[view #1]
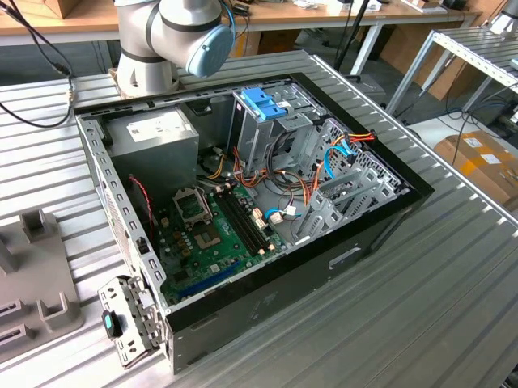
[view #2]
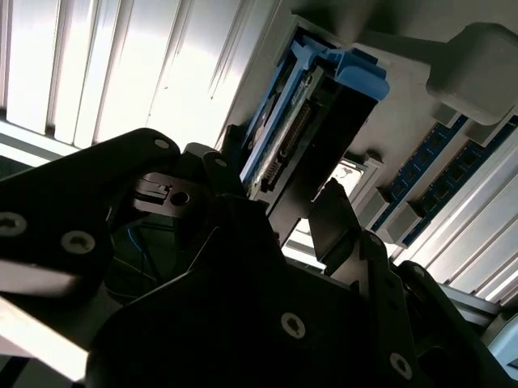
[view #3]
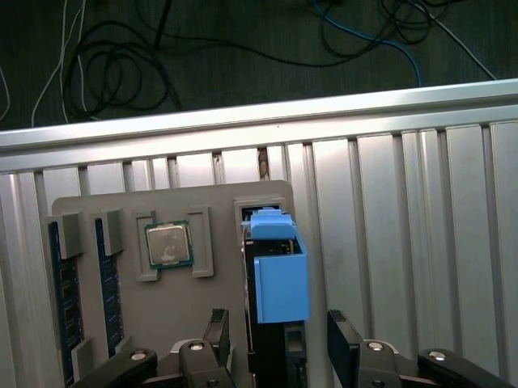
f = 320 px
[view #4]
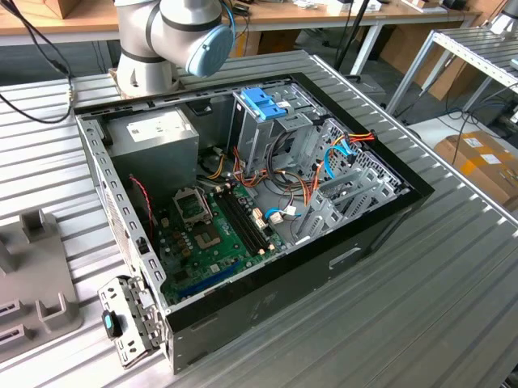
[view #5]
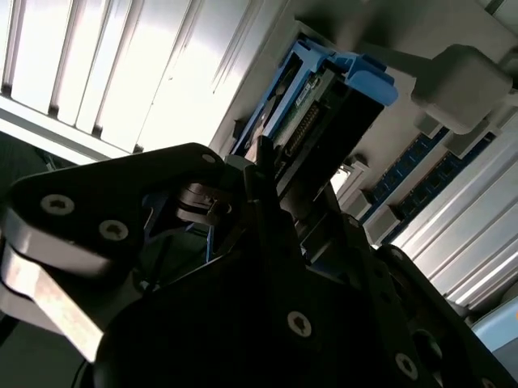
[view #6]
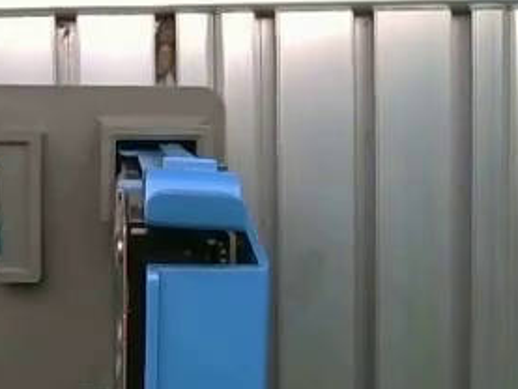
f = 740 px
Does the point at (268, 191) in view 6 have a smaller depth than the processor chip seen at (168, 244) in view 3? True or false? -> false
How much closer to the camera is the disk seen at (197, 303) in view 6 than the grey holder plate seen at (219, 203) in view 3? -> 6 inches
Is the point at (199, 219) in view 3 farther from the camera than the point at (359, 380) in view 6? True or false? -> false
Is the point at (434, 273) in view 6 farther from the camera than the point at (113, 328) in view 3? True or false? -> true
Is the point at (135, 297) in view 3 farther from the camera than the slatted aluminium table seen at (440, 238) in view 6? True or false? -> false
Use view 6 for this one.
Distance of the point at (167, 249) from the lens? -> 5 inches
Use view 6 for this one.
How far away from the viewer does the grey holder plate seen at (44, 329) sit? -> 11 inches
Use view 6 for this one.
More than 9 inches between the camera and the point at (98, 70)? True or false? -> true
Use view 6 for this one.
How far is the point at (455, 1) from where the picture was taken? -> 12 inches
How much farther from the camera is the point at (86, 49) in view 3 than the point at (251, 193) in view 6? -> 32 inches
